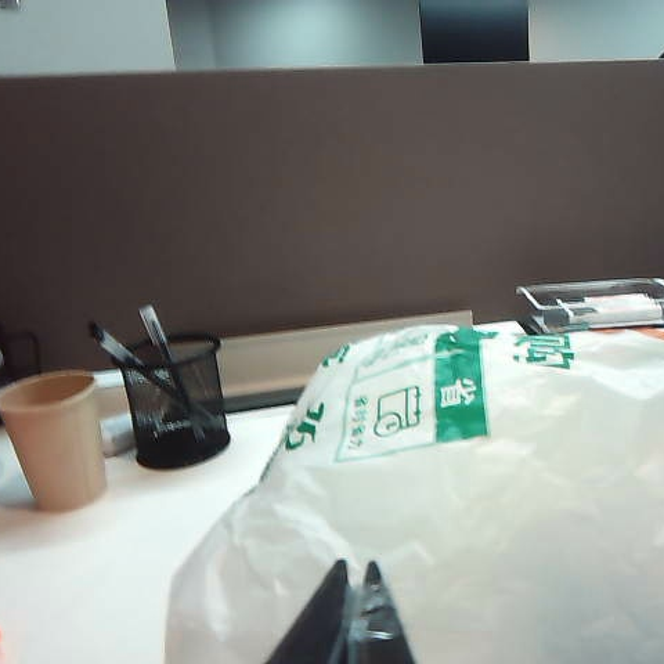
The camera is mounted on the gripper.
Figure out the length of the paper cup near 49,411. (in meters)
About 0.113 m.
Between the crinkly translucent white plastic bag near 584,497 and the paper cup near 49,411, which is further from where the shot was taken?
The paper cup is further away.
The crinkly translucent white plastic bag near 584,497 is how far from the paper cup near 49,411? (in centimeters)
About 40.9 cm apart.
